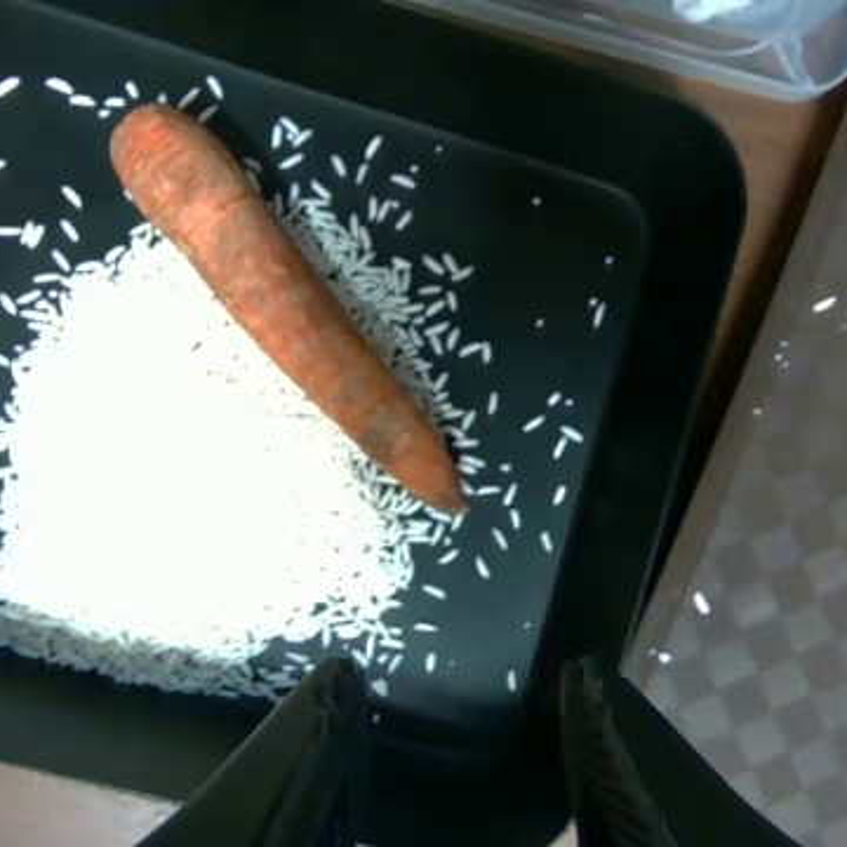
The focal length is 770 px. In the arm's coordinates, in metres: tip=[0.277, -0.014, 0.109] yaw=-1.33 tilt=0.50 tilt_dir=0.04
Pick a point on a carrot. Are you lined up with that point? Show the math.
Carrot: at (182, 177)
Spot straight below the gripper: (407, 560)
Offset right in the image ≈ -0.055 m
Offset up in the image ≈ 0.092 m
Image right, in the arm's axes = (cos(yaw), sin(yaw)) = (cos(-1.33), sin(-1.33)) = (0.238, -0.971)
Image up, in the arm's axes = (-sin(yaw), cos(yaw)) = (0.971, 0.238)
Move = offset right · image right + offset up · image up = -0.055 · (0.238, -0.971) + 0.092 · (0.971, 0.238) = (0.076, 0.075) m
Target = tip + move = (0.277, -0.014) + (0.076, 0.075) = (0.353, 0.061) m
Length of the move = √(0.076² + 0.075²) = 0.107 m
Lined up (within 0.02 m)? 0.107 ≥ 0.02, so no
